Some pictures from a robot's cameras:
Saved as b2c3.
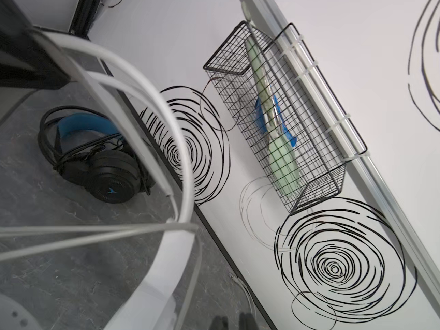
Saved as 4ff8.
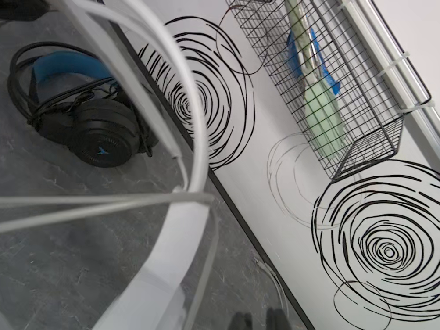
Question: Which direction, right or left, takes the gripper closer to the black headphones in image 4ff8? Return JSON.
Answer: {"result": "left"}

